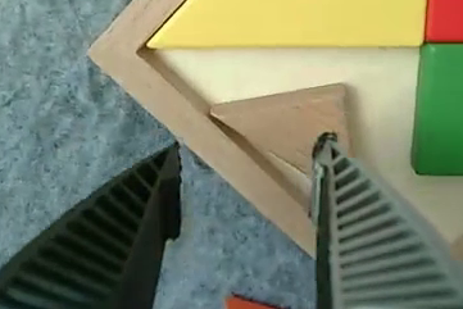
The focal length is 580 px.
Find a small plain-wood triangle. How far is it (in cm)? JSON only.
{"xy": [284, 123], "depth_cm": 15.1}
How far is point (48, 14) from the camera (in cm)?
15.5
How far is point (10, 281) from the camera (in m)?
0.09
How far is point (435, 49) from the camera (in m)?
0.14
